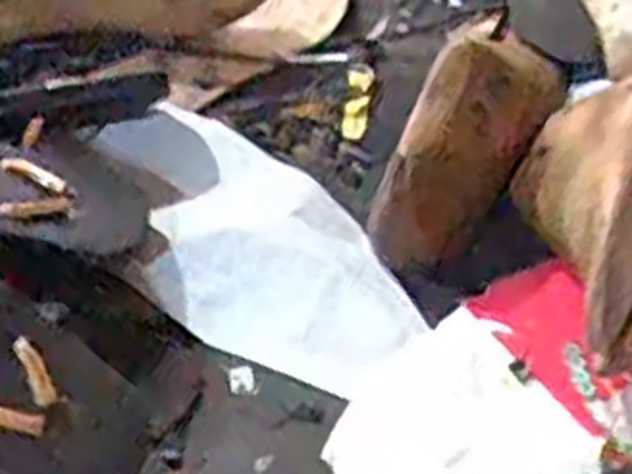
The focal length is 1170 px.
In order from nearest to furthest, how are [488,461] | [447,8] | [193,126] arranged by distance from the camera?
[488,461] → [193,126] → [447,8]

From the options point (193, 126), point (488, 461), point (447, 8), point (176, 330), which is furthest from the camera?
point (447, 8)

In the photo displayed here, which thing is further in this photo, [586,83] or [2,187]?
[586,83]

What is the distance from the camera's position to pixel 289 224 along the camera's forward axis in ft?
2.19

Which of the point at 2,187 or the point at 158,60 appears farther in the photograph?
the point at 158,60

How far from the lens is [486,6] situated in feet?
2.67

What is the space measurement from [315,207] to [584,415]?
0.638 feet

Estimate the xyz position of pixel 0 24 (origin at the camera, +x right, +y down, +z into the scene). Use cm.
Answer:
(-20.7, -14.0, 76.8)

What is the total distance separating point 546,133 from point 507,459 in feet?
0.69

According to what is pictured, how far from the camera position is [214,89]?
77.1 cm

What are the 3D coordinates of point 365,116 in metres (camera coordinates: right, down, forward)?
(0.032, -0.078, 0.762)

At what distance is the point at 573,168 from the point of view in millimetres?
651

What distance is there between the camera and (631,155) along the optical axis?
24.47 inches

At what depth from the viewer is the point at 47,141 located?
667 mm

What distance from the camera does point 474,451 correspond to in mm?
574

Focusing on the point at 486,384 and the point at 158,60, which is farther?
the point at 158,60

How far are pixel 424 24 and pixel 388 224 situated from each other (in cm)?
23.1

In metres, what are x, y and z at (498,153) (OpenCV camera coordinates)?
(0.104, -0.048, 0.670)

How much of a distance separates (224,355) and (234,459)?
0.06 metres

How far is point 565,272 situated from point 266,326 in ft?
0.54

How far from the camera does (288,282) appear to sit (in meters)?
0.65

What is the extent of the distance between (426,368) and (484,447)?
5.9cm

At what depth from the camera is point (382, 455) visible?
1.909ft
